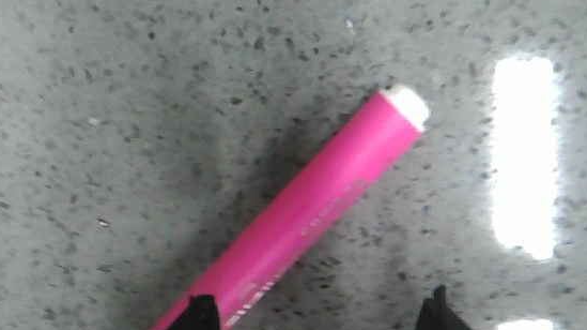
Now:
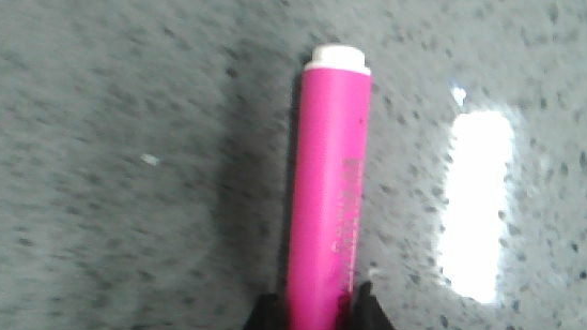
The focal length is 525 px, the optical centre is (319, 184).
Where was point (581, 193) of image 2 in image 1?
[474, 100]
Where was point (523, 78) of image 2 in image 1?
out of view
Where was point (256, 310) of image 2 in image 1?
on the gripper
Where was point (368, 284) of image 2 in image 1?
moved
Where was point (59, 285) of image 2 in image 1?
[34, 240]
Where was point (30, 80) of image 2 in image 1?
out of view
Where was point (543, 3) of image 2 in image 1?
out of view
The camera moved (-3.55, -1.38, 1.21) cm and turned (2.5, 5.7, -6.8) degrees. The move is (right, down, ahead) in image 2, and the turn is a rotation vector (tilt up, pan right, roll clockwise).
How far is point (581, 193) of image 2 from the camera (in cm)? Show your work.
Same point in image 1: (474, 100)
Lens distortion: small
Without the rotation = (474, 100) rotated by (-2.5, -5.7, 6.8) degrees = (425, 140)
Parallax in x = 425 - 581 = -156 px
Pixels from centre = 425 - 319 = 106 px
Depth = (focal length * move right - pixels from centre * move ahead) / parallax = (525 * (-3.55) - 106 * 1.21) / (-156) = (-1863.75 - 128.26) / (-156) = -1992.01 / (-156) = 12.8 cm
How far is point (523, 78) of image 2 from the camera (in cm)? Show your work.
Same point in image 1: out of view, so can't triangulate
Estimated depth: about 12.9 cm
